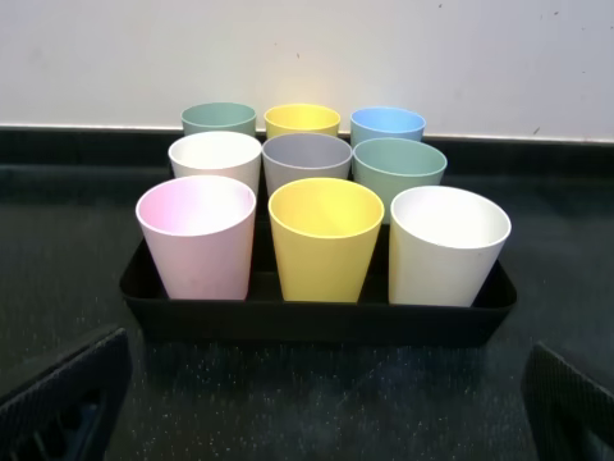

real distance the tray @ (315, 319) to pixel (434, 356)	3.4 inches
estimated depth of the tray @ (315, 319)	10.6 inches
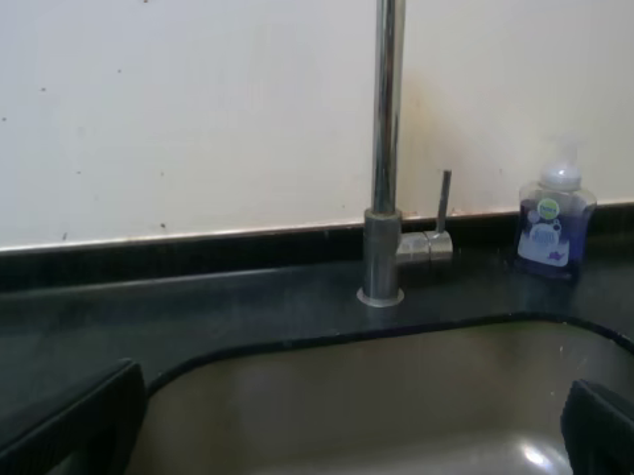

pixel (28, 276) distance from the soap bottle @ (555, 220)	24.3 inches
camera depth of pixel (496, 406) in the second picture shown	17.7 inches
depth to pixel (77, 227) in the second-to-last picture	15.6 inches
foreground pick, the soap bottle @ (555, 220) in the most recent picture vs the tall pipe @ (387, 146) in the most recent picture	The tall pipe
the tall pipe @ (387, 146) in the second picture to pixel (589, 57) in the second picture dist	13.6 inches
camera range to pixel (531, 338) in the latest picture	17.2 inches
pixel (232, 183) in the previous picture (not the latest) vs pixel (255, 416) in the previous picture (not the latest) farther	Pixel (232, 183) in the previous picture (not the latest)
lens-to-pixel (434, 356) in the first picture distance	11.0 inches
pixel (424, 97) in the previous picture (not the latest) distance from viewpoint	19.4 inches
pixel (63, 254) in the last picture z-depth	20.0 inches
